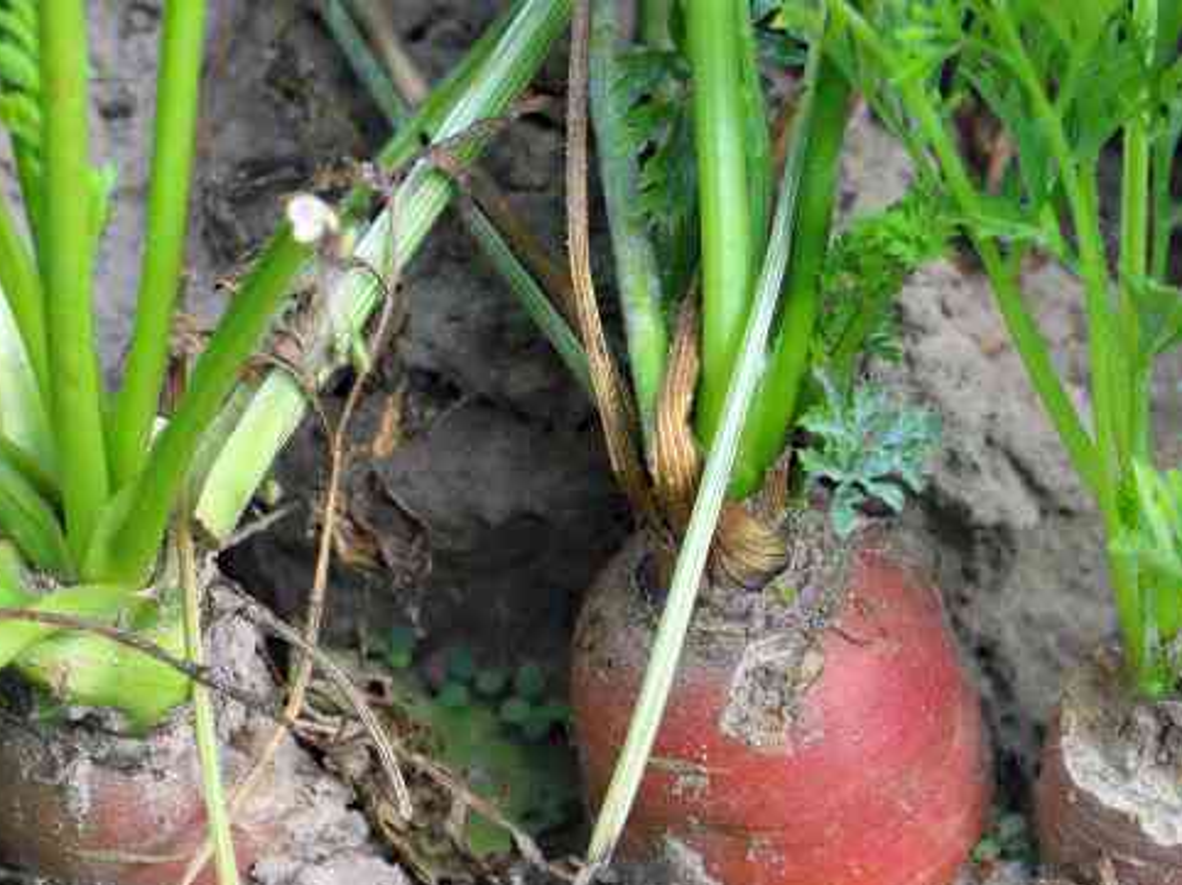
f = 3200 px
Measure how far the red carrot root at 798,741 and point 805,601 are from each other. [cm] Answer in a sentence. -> In the real scene, the red carrot root at 798,741 and point 805,601 are separated by 1.6 cm, point to point.
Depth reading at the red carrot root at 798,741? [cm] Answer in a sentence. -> As far as I can tell, the red carrot root at 798,741 is 35.6 cm from the camera.
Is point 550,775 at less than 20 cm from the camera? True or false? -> False.
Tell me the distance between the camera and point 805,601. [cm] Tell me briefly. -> Looking through the camera, point 805,601 is about 35.8 cm away.
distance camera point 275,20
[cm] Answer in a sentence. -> As far as I can tell, point 275,20 is 40.0 cm from the camera.
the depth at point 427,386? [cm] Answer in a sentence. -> The estimated depth of point 427,386 from the camera is 39.5 cm.
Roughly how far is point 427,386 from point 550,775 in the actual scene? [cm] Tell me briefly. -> The Euclidean distance from point 427,386 to point 550,775 measures 5.1 cm.
